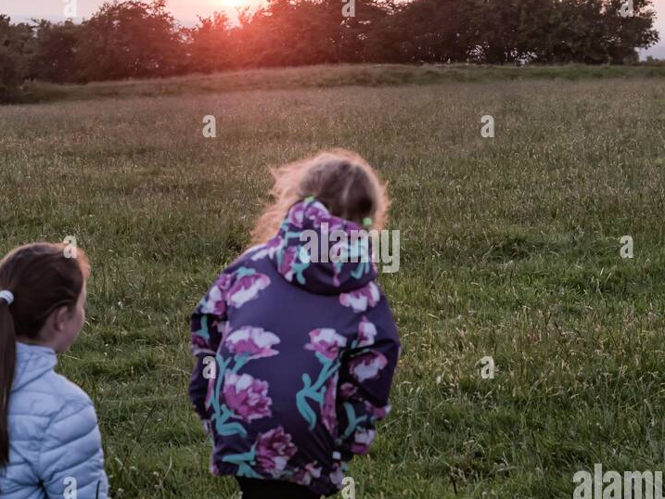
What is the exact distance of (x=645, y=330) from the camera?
804cm

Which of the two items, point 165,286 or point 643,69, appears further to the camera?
point 643,69

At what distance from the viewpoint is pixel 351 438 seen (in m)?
3.98

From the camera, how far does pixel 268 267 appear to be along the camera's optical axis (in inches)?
158

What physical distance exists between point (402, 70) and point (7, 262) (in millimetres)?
48258

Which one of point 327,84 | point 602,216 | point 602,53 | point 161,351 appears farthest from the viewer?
point 602,53

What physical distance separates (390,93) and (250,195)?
74.3 ft

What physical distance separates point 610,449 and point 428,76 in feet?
148

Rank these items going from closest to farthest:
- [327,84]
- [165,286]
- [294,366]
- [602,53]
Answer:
[294,366] < [165,286] < [327,84] < [602,53]

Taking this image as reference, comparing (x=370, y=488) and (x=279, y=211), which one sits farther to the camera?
(x=370, y=488)

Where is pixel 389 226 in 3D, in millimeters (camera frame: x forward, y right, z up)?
(12996, 695, 277)

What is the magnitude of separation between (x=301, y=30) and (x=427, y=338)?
7332 cm

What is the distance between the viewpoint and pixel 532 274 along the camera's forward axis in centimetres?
1073

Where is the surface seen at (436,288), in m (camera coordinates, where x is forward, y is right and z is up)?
(10.06, 0.99, -0.38)

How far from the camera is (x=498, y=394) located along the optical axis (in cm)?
710

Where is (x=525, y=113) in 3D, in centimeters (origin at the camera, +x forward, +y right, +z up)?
(2694, 490, 345)

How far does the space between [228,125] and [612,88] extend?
16.8 metres

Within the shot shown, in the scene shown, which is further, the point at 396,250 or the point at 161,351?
the point at 396,250

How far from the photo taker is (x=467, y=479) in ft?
19.5

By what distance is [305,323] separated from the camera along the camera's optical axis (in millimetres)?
3873

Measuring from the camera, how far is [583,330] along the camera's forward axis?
26.9 ft

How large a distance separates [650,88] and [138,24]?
48.6 m

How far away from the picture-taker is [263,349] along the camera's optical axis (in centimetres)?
386
